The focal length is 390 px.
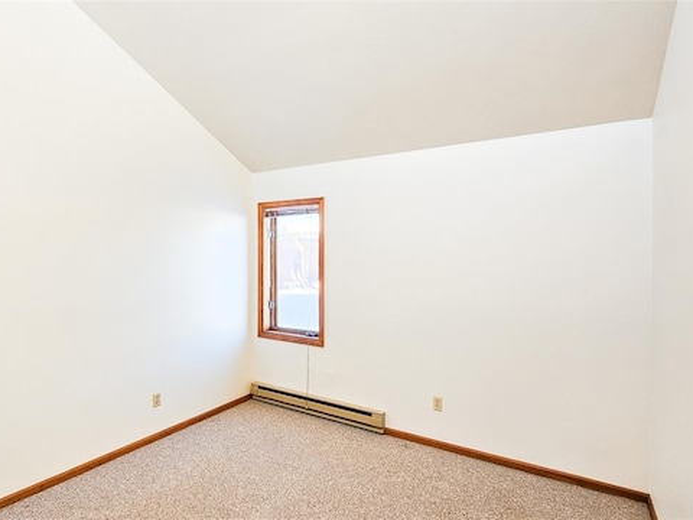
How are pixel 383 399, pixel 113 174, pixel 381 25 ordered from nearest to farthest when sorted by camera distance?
pixel 381 25, pixel 113 174, pixel 383 399

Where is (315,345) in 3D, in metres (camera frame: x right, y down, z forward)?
(-0.30, 0.80, 3.62)

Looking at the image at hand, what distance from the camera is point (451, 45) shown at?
7.38ft

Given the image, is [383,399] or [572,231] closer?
[572,231]

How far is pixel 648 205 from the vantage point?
2381 mm

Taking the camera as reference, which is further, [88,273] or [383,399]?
[383,399]

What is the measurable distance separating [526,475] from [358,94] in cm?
282

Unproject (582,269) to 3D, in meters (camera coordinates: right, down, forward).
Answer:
(1.49, 0.06, 2.55)

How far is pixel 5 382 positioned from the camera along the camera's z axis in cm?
217

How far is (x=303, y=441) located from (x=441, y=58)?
2.85 meters

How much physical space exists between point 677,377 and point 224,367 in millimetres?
3250

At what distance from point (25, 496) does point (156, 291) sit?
4.77ft

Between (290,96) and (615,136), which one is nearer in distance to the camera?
(615,136)

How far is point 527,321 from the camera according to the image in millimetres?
2697

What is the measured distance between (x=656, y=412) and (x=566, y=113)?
179cm

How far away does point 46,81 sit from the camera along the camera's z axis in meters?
2.34

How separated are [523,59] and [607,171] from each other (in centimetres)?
87

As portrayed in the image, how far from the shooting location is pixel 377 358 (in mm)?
3297

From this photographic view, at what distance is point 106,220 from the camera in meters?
2.68

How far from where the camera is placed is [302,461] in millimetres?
2751

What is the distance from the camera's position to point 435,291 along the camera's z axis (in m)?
3.03

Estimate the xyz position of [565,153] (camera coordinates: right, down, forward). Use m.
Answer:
(1.41, -0.69, 2.60)

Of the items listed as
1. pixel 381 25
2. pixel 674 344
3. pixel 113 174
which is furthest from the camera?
pixel 113 174
